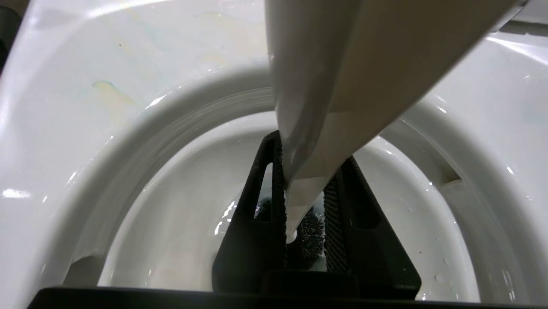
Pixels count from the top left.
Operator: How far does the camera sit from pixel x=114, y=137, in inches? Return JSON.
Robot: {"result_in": 6.3}
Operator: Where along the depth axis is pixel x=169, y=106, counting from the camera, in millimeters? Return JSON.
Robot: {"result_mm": 175}
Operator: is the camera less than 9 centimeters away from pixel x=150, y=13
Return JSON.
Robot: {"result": false}
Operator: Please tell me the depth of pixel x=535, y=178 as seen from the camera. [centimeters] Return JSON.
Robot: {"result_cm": 17.0}
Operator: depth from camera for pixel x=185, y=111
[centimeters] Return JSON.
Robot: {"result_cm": 18.8}
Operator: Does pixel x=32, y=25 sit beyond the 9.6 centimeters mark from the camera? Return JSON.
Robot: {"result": true}
